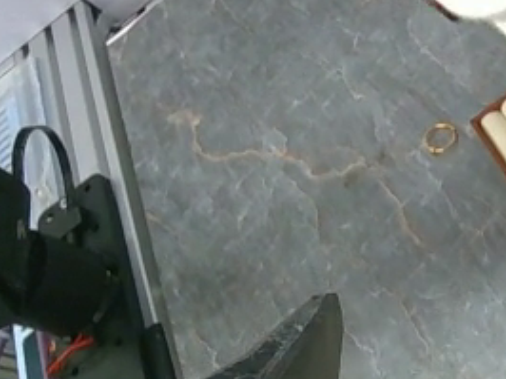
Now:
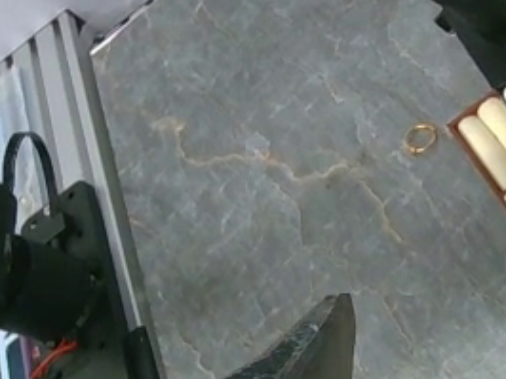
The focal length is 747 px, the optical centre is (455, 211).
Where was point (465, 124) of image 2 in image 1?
[487, 120]
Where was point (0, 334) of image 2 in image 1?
[17, 328]
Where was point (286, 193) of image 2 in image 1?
[303, 191]
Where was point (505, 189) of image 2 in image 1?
out of view
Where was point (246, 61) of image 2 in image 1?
[263, 55]
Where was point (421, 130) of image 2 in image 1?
[440, 129]
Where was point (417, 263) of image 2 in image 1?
[436, 266]
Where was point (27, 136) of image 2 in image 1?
[38, 128]
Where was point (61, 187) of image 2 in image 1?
[77, 180]
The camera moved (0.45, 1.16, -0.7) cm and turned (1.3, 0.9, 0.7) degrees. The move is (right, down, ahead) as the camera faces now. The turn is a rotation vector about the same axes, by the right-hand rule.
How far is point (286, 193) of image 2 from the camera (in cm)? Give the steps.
Same point in image 1: (303, 191)
Lens distortion: small
With the camera's turn undone = (303, 191) rotated by (-1.3, -0.9, -0.7) degrees = (291, 210)
Shift in y = 210 - 193 = 17 px
Pixels from centre = 210 - 211 = -1 px
Depth = (focal length × move down - pixels from centre × move ahead) / shift = (747 × 1.16 - (-1) × (-0.7)) / 17 = (866.52 - 0.7) / 17 = 865.82 / 17 = 50.9 cm
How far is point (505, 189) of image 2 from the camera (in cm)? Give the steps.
Same point in image 1: out of view, so can't triangulate
Depth ≈ 40.8 cm
